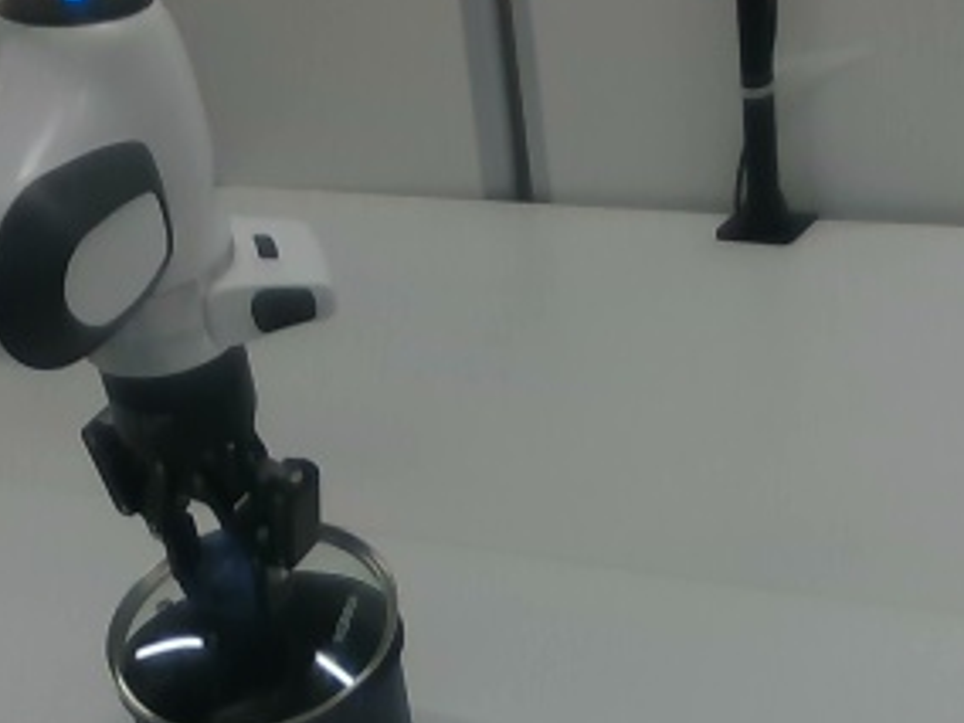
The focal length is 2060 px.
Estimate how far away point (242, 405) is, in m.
1.050
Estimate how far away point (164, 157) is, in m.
0.932
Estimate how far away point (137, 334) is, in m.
0.986
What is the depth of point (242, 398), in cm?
104.9
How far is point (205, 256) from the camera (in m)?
0.979
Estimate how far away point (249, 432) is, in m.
1.062
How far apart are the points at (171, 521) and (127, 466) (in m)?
0.039
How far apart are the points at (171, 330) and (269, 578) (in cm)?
18.0
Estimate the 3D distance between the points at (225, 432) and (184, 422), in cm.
2.4
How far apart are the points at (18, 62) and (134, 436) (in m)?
0.215
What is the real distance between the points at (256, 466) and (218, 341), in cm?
8.2
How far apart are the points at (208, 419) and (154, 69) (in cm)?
18.7
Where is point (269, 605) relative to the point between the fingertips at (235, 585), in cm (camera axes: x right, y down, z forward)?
2.2, 1.2, -2.5
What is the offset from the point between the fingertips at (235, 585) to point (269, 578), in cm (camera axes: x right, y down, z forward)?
2.3, -0.2, -3.6
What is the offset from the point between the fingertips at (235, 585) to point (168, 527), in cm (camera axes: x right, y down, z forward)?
-3.6, -3.1, -1.7
